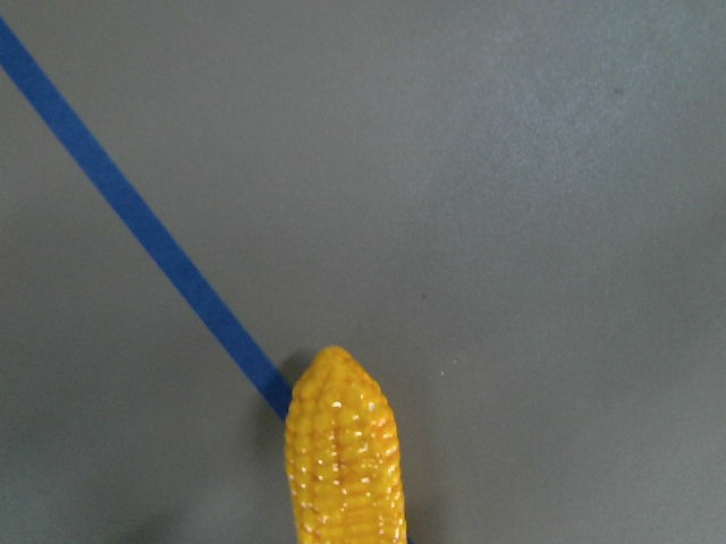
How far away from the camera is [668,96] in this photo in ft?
0.647

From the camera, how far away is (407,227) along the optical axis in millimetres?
193

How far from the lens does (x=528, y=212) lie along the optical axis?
196mm

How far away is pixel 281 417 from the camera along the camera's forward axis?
0.194 meters

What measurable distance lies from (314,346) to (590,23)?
6.19 inches

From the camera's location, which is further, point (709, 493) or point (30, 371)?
point (709, 493)

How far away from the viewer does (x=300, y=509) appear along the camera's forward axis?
0.558 feet

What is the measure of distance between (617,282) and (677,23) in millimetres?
100

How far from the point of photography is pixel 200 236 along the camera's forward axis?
0.615 feet

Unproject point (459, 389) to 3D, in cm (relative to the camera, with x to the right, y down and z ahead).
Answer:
(3.7, 4.5, 19.8)

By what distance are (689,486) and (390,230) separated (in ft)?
0.520

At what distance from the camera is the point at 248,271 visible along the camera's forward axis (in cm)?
19.0

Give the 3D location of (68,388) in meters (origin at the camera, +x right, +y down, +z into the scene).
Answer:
(-0.106, 0.042, 0.188)

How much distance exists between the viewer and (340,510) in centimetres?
16.5

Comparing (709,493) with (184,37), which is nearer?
(184,37)

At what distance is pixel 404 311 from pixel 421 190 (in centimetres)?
4.5

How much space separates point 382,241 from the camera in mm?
192

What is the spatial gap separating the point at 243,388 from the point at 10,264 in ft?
0.302

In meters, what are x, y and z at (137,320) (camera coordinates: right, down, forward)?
(-0.081, 0.018, 0.188)

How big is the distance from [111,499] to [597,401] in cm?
18.7
